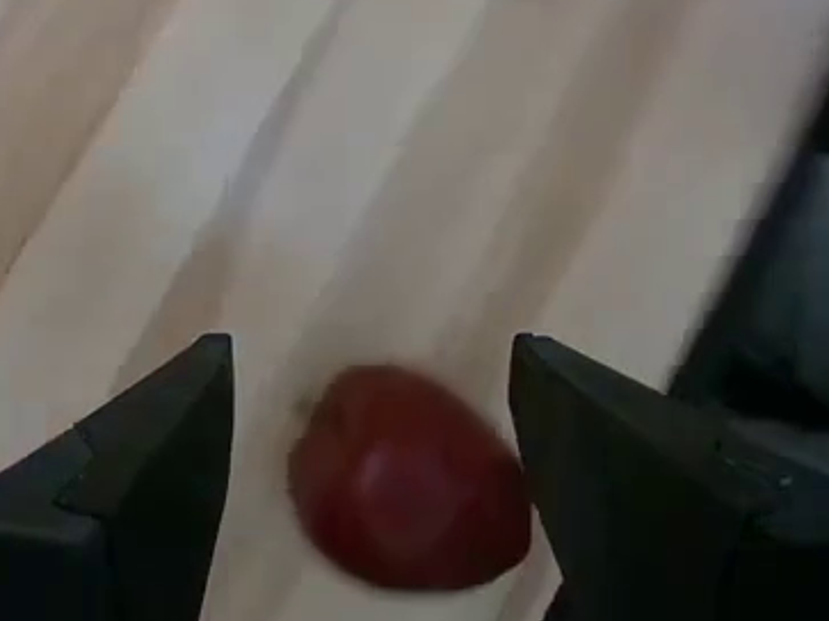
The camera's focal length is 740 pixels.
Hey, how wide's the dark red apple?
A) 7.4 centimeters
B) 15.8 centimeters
A)
